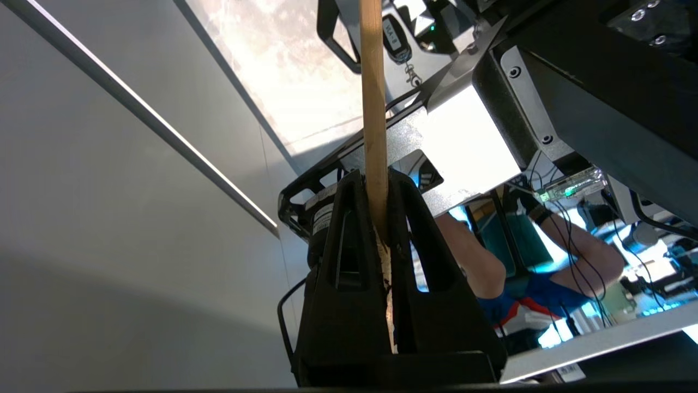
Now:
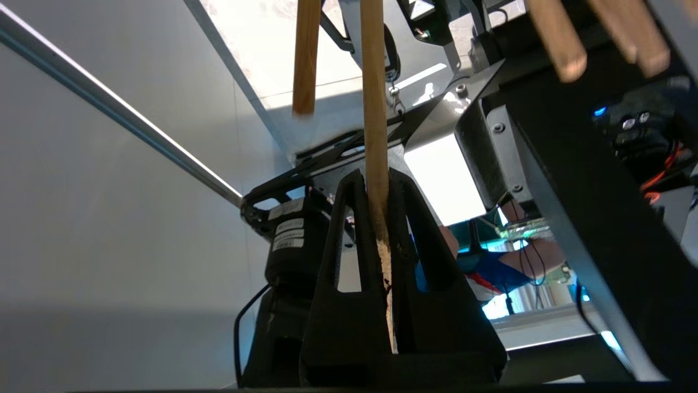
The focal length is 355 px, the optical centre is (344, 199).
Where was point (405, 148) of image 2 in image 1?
[428, 109]
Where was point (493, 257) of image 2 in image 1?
[543, 278]
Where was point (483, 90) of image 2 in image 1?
[493, 42]
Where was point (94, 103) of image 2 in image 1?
[143, 121]
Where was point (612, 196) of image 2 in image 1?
[639, 69]
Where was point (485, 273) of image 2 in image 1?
[538, 297]
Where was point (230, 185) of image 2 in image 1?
[265, 215]
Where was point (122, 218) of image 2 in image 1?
[169, 220]
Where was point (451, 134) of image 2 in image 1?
[470, 85]
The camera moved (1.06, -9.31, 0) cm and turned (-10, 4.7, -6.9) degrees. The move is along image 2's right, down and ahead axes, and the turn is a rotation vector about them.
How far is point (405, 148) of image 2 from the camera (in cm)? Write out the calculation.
Same point in image 1: (428, 109)
Lens distortion: small
With the camera's turn undone = (428, 109) rotated by (10, -4.7, 6.9) degrees = (416, 51)
Parallax in y = 51 - 148 = -97 px
Pixels from centre = 51 - 199 = -148 px
Depth = (focal length * move down - pixels from centre * move ahead) / parallax = (355 * (-9.31) - (-148) * 0) / (-97) = (-3305.05 - 0) / (-97) = -3305.05 / (-97) = 34.1 cm
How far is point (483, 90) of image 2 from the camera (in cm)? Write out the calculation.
Same point in image 1: (493, 42)
Lens distortion: small
With the camera's turn undone = (493, 42) rotated by (10, -4.7, 6.9) degrees = (494, -12)
Parallax in y = -12 - 90 = -102 px
Pixels from centre = -12 - 199 = -211 px
Depth = (focal length * move down - pixels from centre * move ahead) / parallax = (355 * (-9.31) - (-211) * 0) / (-102) = (-3305.05 - 0) / (-102) = -3305.05 / (-102) = 32.4 cm
